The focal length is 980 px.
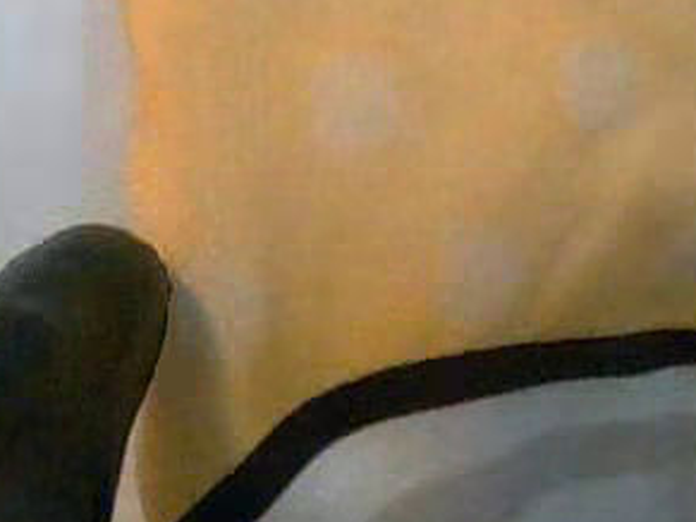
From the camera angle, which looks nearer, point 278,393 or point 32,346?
point 32,346

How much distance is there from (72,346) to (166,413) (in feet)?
0.099

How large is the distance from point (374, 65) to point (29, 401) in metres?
0.054

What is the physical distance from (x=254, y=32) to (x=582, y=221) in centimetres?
4.4

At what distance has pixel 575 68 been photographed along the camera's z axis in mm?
111

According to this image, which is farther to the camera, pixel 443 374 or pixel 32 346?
pixel 443 374

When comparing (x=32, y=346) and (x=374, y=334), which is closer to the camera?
(x=32, y=346)

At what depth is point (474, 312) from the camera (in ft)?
0.367

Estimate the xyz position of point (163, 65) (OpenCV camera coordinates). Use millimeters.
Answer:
(-21, -22, 111)

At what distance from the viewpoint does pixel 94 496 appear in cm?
8.3

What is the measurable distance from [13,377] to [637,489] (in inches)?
3.21

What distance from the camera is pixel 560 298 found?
115 mm

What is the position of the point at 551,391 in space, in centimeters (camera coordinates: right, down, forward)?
(2.4, 1.6, 11.6)

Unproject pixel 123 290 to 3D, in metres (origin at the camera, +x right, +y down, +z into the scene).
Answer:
(-0.021, 0.003, 0.091)

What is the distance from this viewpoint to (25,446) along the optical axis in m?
0.071

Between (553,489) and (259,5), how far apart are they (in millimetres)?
68

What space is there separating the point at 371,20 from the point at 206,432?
1.97 inches

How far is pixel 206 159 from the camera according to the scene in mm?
108

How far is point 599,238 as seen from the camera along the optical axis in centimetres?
11.4

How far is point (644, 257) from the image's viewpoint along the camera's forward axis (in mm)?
117

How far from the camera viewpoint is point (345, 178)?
106 millimetres
